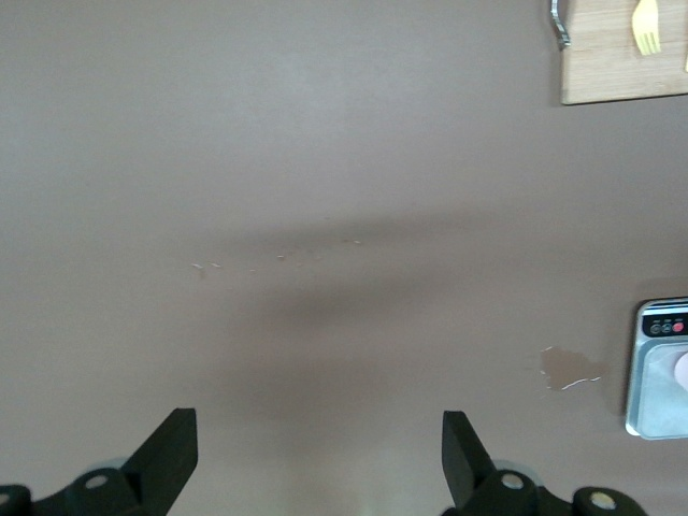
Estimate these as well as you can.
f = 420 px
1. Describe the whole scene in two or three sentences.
Two black gripper fingers reach in from the bottom of the view over a plain, greyish surface with a small puddle and a few droplets on it. A light wooden board with a metal handle and a pale fork on it is partly visible at the top right. At the right edge is part of a pale blue and silver device with a dark panel of buttons, one of them reddish.
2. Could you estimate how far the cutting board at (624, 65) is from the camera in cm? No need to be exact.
46
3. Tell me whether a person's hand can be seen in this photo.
No, there is no person's hand in view.
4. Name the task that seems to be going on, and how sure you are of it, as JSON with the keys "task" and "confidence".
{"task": "possibly wiping up liquid spilled on a surface", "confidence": "low"}
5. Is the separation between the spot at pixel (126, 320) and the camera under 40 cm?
No
